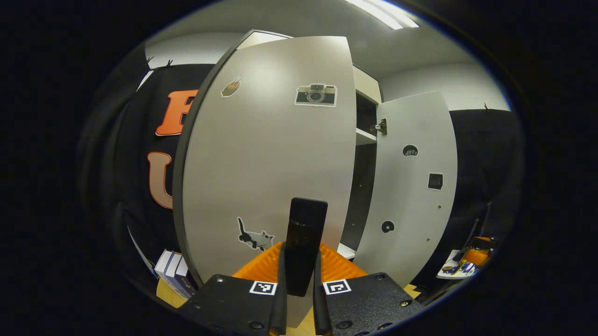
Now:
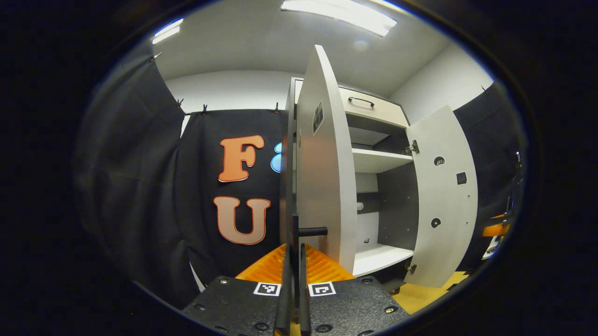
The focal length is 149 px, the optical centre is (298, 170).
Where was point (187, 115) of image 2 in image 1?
[151, 70]
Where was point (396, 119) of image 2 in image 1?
[371, 93]
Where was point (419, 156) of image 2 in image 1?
[385, 139]
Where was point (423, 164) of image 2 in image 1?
[388, 150]
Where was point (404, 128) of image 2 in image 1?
[376, 103]
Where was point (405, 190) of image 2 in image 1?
[358, 176]
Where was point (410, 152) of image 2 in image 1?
[375, 131]
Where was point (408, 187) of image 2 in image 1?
[362, 173]
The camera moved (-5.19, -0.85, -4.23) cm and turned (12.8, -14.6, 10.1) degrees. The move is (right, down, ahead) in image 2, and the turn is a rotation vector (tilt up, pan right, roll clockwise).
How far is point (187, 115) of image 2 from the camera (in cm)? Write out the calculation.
Same point in image 1: (151, 70)
Lens distortion: too large to triangulate
Depth ~ 30.1 cm
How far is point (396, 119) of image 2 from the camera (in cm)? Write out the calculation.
Same point in image 1: (371, 93)
Lens distortion: too large to triangulate
Depth ~ 20.5 cm
